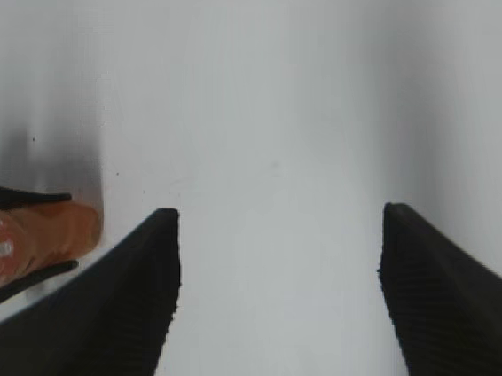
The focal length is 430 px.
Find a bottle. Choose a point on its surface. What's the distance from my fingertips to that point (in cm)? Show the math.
Where the fingertips would meet: at (281, 238), depth ≈ 12.1 cm
Bottle: at (44, 234), depth ≈ 35.9 cm
Ahead = object depth - fingertip depth = 35.9 - 12.1 = 23.8 cm
Right of the fingertips ≈ -19.6 cm
Down from the fingertips ≈ 4.6 cm
Total distance = sqrt(ahead^2 + right^2 + down^2) = sqrt(23.8^2 + (-19.6)^2 + 4.6^2) = 31.2 cm
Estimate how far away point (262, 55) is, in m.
0.410
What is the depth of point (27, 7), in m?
0.453
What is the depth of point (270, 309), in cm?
40.3
